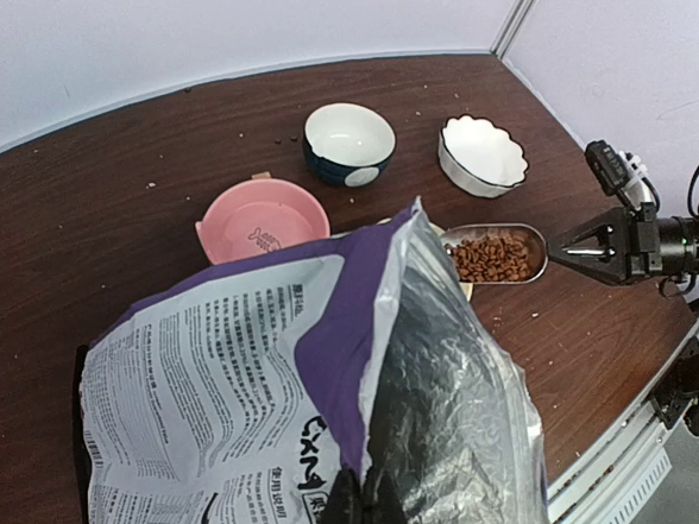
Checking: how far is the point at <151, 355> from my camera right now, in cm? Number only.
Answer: 19.8
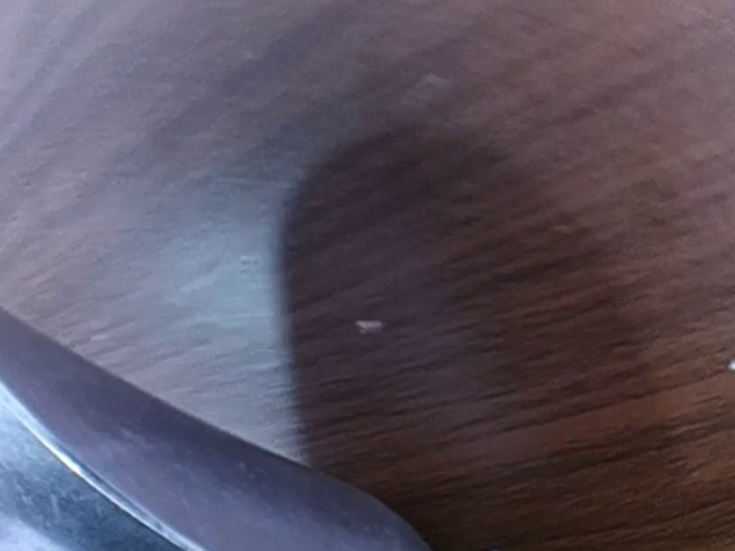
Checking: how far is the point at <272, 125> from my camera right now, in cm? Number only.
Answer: 10.9
